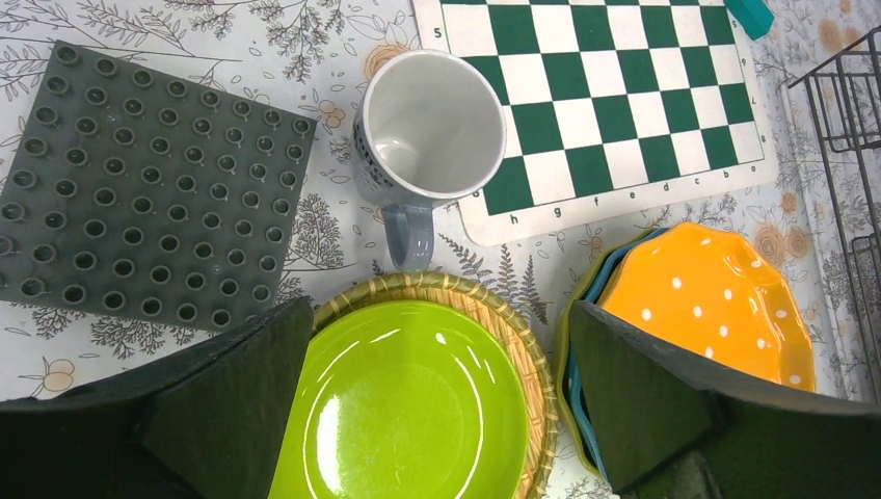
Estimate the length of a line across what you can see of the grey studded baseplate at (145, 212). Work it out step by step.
Physical span ≈ 12.5 cm
Edges: (120, 316), (179, 79)
Span in pixels = √((179 − 120)² + (316 − 79)²) = 244 px
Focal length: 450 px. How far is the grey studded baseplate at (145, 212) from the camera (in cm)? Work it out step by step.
Depth = focal length × physical span ÷ span in pixels = 450 × 12.5 ÷ 244 = 23.1 cm
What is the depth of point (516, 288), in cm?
30.4
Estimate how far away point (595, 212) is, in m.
0.333
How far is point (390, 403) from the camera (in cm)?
25.1
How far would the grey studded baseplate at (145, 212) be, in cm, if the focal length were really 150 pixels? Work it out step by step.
Depth = focal length × physical span ÷ span in pixels = 150 × 12.5 ÷ 244 = 7.7 cm
